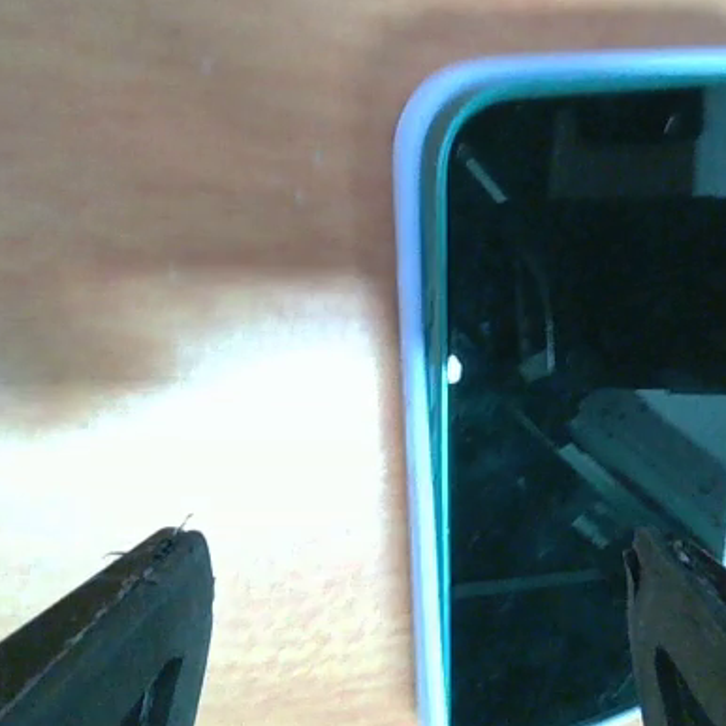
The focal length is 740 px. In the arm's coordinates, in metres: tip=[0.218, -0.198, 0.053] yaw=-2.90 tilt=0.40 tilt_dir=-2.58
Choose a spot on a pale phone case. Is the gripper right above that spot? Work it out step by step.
Pale phone case: pixel (420, 431)
Where the gripper would land: (328, 417)
Offset right in the picture: about 0.014 m
Offset up in the picture: about 0.000 m
Picture right, in the arm's axes = (cos(yaw), sin(yaw)) = (cos(-2.90), sin(-2.90)) = (-0.971, -0.239)
Picture up, in the arm's axes = (-sin(yaw), cos(yaw)) = (0.239, -0.971)
Move = offset right * picture right + offset up * picture up = 0.014 * (-0.971, -0.239) + 0.000 * (0.239, -0.971) = (-0.014, -0.003) m
Target = tip + move = (0.218, -0.198) + (-0.014, -0.003) = (0.204, -0.201) m
Length of the move = sqrt((-0.014)^2 + (-0.003)^2) = 0.014 m
Lined up (within 0.02 m)? 0.014 < 0.02, so yes
